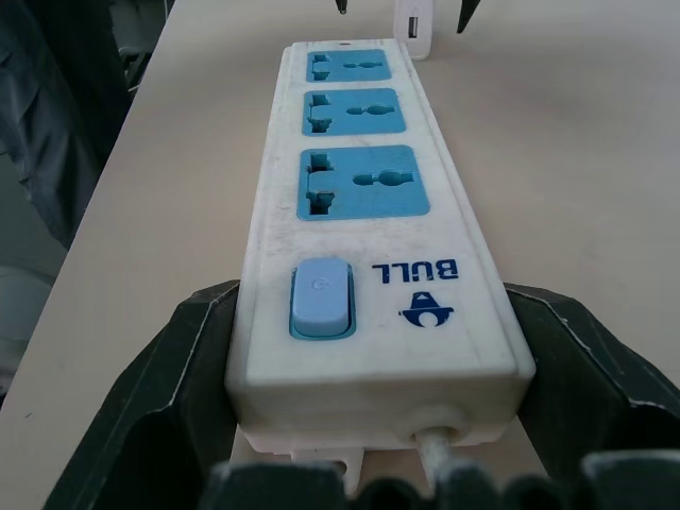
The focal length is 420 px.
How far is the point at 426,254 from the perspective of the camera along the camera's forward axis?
0.089 meters

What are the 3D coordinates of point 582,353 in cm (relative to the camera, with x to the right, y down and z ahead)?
(3.8, 1.5, 6.3)

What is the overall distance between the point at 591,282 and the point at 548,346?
0.079m

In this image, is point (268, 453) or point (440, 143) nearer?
point (268, 453)

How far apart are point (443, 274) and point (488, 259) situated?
0.038 ft

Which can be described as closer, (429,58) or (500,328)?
(500,328)

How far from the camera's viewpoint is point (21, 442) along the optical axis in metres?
0.103

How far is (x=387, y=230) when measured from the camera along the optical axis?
95mm

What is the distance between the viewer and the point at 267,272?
3.45 inches

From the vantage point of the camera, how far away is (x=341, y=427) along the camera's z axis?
0.079 metres

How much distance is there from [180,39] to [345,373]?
298 millimetres

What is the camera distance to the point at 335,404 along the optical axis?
74 mm

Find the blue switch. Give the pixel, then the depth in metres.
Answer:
(320,296), 0.078 metres

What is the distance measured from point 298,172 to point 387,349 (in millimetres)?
60

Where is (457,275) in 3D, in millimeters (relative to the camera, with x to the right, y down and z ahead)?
(25, 4, 85)

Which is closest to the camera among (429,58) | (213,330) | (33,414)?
(213,330)

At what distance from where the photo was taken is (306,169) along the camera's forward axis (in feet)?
0.379

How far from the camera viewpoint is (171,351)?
6.5 cm
